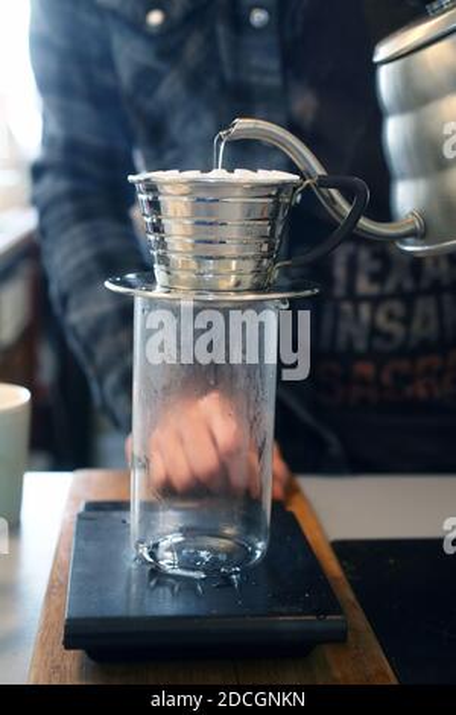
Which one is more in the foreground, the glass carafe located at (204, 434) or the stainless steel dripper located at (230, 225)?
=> the stainless steel dripper
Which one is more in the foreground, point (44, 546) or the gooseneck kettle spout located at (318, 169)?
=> the gooseneck kettle spout located at (318, 169)
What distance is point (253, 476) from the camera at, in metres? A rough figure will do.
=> roughly 0.90 m
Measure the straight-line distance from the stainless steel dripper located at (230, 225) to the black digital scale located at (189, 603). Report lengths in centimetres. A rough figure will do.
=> roughly 19 cm
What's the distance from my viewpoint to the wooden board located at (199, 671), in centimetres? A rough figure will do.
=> roughly 79 cm
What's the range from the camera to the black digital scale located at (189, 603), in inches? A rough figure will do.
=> roughly 32 in
